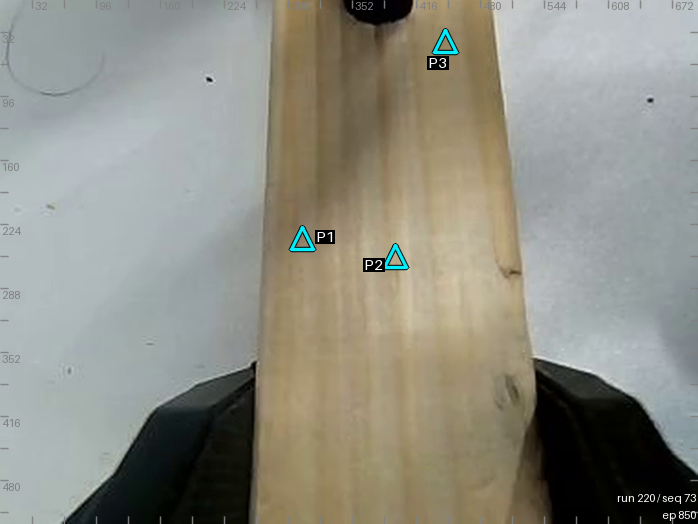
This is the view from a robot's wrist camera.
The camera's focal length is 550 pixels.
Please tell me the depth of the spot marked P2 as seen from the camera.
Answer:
8.7 centimetres
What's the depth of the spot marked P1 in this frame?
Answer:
8.9 centimetres
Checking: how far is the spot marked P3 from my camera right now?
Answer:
10.5 centimetres
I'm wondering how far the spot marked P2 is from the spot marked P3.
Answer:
4.3 centimetres
